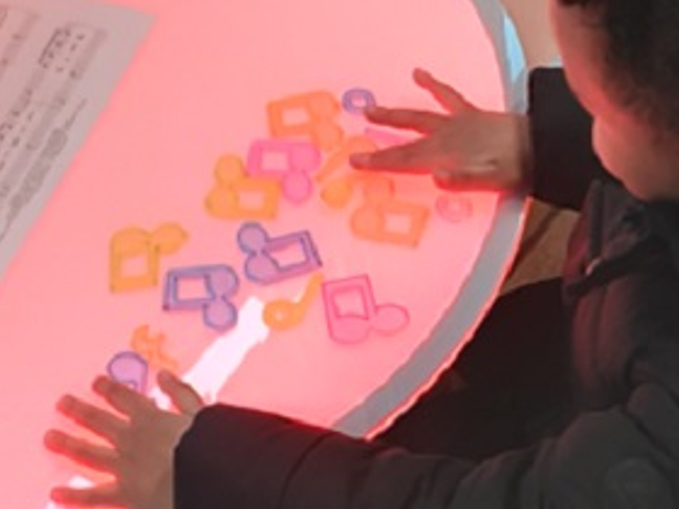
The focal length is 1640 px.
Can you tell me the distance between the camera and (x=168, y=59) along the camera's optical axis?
42.6 inches

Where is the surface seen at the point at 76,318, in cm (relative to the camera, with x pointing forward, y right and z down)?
(98, -15, 4)

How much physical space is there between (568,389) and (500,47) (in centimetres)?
24

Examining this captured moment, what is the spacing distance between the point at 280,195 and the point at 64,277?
0.45ft

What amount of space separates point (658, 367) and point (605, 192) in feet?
0.57

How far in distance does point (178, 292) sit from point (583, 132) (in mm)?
261

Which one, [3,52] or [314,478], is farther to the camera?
[3,52]

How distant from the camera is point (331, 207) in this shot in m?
1.01

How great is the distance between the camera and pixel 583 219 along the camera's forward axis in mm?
976

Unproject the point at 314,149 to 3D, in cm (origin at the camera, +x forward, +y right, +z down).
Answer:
(103, -2, -7)

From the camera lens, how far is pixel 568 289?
0.93m

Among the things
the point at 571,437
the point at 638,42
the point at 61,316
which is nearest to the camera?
the point at 638,42

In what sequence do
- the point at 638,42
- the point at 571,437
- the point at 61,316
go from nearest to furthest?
the point at 638,42, the point at 571,437, the point at 61,316

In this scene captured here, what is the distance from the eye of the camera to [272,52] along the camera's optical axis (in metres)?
1.08

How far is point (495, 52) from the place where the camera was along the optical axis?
41.5 inches

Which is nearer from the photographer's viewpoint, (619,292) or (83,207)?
(619,292)

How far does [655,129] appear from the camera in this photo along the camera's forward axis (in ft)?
2.40

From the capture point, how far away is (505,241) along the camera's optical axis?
3.21ft

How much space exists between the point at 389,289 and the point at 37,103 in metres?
0.27

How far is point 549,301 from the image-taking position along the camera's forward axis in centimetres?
117

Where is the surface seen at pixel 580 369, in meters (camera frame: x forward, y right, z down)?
(0.92, 0.14, 0.07)

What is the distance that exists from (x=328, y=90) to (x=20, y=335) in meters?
0.25
